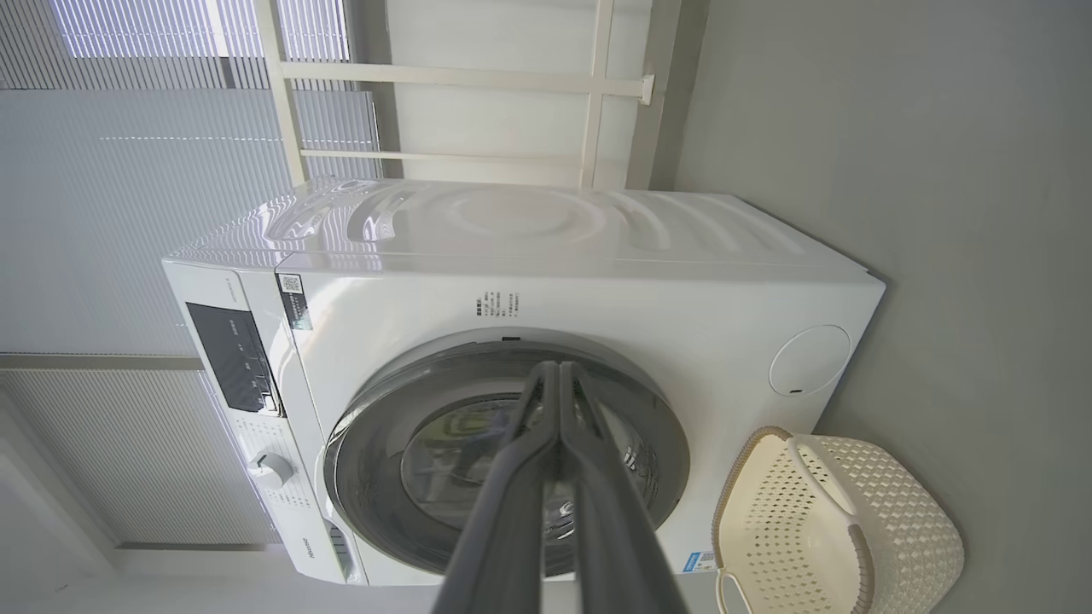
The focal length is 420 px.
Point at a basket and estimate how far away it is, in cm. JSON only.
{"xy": [895, 512], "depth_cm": 37.7}
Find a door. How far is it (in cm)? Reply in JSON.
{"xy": [375, 426], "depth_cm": 46.7}
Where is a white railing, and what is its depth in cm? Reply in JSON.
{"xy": [461, 78], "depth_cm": 100.5}
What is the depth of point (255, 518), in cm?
180.1
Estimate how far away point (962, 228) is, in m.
0.39
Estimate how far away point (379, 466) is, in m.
0.51
